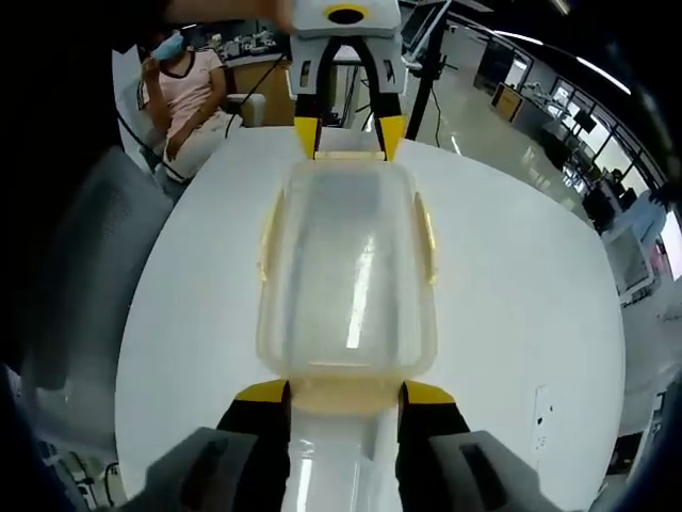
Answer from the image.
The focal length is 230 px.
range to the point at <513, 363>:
21 cm.
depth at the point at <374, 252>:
19 cm.
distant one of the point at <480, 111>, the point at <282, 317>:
The point at <480, 111>.
